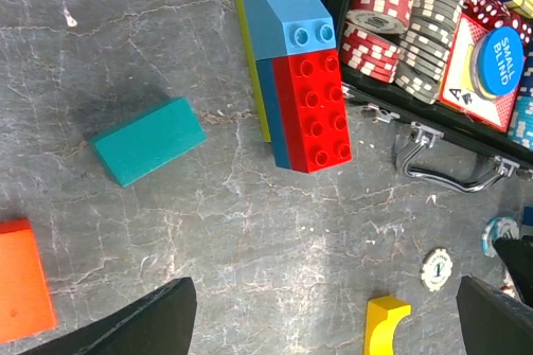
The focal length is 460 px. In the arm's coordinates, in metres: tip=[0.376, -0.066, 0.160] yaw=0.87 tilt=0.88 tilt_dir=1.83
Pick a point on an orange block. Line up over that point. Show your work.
Orange block: pixel (1, 245)
Going straight down, the gripper lands at: (181, 218)
Error right in the picture ≈ -0.087 m
Error up in the picture ≈ 0.001 m
Picture right, in the arm's axes = (cos(yaw), sin(yaw)) = (cos(0.87), sin(0.87)) = (0.645, 0.764)
Picture up, in the arm's axes = (-sin(yaw), cos(yaw)) = (-0.764, 0.645)
Move = error right · picture right + error up · picture up = -0.087 · (0.645, 0.764) + 0.001 · (-0.764, 0.645) = (-0.057, -0.066) m
Target = tip + move = (0.376, -0.066) + (-0.057, -0.066) = (0.319, -0.132) m
Length of the move = √((-0.057)² + (-0.066)²) = 0.087 m
Lined up to begin with (within 0.02 m)? 0.087 ≥ 0.02, so no
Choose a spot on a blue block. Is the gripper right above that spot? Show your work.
Blue block: pixel (288, 17)
Going straight down, the gripper lands at: (181, 218)
Error right in the picture ≈ 0.046 m
Error up in the picture ≈ 0.107 m
Picture right, in the arm's axes = (cos(yaw), sin(yaw)) = (cos(0.87), sin(0.87)) = (0.645, 0.764)
Picture up, in the arm's axes = (-sin(yaw), cos(yaw)) = (-0.764, 0.645)
Move = error right · picture right + error up · picture up = 0.046 · (0.645, 0.764) + 0.107 · (-0.764, 0.645) = (-0.052, 0.104) m
Target = tip + move = (0.376, -0.066) + (-0.052, 0.104) = (0.324, 0.038) m
Length of the move = √((-0.052)² + 0.104²) = 0.116 m
Lined up (within 0.02 m)? 0.116 ≥ 0.02, so no
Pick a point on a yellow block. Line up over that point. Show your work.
Yellow block: pixel (388, 311)
Going straight down, the gripper lands at: (181, 218)
Error right in the picture ≈ 0.150 m
Error up in the picture ≈ -0.087 m
Picture right, in the arm's axes = (cos(yaw), sin(yaw)) = (cos(0.87), sin(0.87)) = (0.645, 0.764)
Picture up, in the arm's axes = (-sin(yaw), cos(yaw)) = (-0.764, 0.645)
Move = error right · picture right + error up · picture up = 0.150 · (0.645, 0.764) + (-0.087) · (-0.764, 0.645) = (0.163, 0.058) m
Target = tip + move = (0.376, -0.066) + (0.163, 0.058) = (0.539, -0.008) m
Length of the move = √(0.163² + 0.058²) = 0.173 m
Lined up to begin with (within 0.02 m)? 0.173 ≥ 0.02, so no
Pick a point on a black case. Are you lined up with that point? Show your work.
Black case: pixel (438, 123)
Going straight down, the gripper lands at: (181, 218)
Error right in the picture ≈ 0.183 m
Error up in the picture ≈ 0.056 m
Picture right, in the arm's axes = (cos(yaw), sin(yaw)) = (cos(0.87), sin(0.87)) = (0.645, 0.764)
Picture up, in the arm's axes = (-sin(yaw), cos(yaw)) = (-0.764, 0.645)
Move = error right · picture right + error up · picture up = 0.183 · (0.645, 0.764) + 0.056 · (-0.764, 0.645) = (0.075, 0.176) m
Target = tip + move = (0.376, -0.066) + (0.075, 0.176) = (0.451, 0.110) m
Length of the move = √(0.075² + 0.176²) = 0.191 m
Lined up (within 0.02 m)? 0.191 ≥ 0.02, so no
